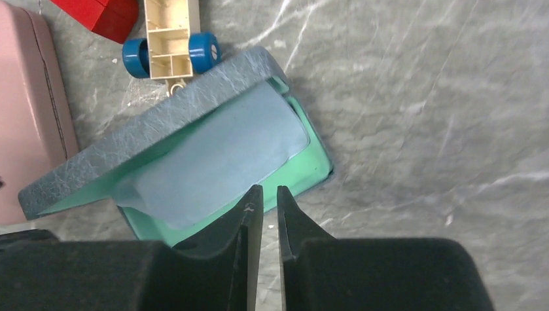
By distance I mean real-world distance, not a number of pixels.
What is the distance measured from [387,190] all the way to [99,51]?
9.75 inches

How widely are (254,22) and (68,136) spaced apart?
0.567ft

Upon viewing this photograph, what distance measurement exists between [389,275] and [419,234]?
205 millimetres

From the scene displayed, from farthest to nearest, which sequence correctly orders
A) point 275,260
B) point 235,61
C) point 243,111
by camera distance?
point 275,260
point 243,111
point 235,61

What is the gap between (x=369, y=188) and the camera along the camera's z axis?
0.206 m

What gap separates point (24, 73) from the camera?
205mm

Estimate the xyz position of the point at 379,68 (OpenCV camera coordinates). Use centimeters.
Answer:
(7.3, -6.1, 19.6)

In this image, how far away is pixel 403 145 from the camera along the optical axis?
199 millimetres

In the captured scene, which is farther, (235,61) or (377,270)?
(235,61)

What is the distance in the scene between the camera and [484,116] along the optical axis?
0.189 meters

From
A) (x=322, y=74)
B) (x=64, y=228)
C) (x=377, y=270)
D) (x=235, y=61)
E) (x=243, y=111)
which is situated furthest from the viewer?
(x=64, y=228)

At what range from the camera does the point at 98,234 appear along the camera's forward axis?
0.245 metres

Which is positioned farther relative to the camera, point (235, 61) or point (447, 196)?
point (447, 196)

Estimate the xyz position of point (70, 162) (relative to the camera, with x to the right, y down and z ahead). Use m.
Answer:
(-0.105, 0.003, 0.147)

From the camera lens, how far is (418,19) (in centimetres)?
18.9

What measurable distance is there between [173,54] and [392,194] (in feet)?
0.599

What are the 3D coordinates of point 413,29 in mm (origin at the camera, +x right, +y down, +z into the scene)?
(95, -86, 190)

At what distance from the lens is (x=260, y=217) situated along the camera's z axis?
0.124 m

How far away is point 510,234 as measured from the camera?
19.5 cm

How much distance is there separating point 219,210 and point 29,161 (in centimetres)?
14.5

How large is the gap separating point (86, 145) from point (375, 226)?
0.241 meters

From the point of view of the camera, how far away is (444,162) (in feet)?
0.644

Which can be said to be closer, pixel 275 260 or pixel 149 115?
pixel 149 115
